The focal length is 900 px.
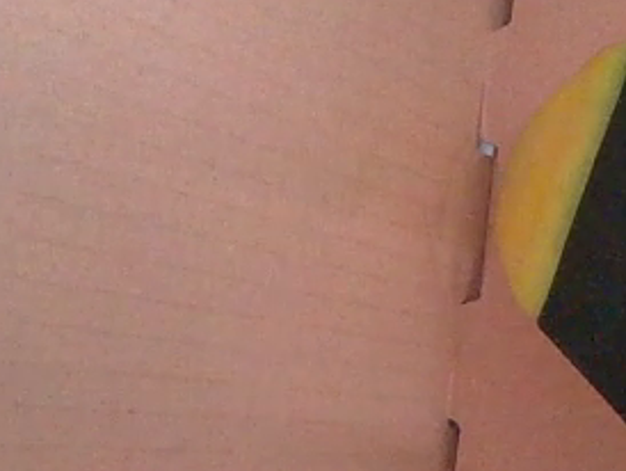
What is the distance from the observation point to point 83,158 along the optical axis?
0.324 feet

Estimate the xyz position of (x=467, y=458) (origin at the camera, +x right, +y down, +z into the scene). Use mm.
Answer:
(23, 34, 132)

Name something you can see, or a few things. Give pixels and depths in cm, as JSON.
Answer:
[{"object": "paper box", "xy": [83, 170], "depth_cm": 9.9}]

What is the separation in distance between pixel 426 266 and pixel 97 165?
54mm

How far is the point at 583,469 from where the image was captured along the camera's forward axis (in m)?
0.115

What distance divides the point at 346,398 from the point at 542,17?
0.067m

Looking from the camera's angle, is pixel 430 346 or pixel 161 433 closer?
pixel 161 433

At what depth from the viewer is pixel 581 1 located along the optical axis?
0.137 m

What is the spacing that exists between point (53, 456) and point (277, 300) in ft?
0.112

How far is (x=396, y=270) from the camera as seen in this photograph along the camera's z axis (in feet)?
0.424

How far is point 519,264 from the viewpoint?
0.354 ft

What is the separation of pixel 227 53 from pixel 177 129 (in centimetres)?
1.2

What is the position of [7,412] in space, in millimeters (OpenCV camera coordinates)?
(-30, 18, 91)

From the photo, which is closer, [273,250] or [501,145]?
[273,250]

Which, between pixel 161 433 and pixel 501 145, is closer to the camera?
pixel 161 433

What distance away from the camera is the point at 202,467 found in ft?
0.346

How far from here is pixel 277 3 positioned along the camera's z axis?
0.386ft

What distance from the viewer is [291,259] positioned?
0.382 feet
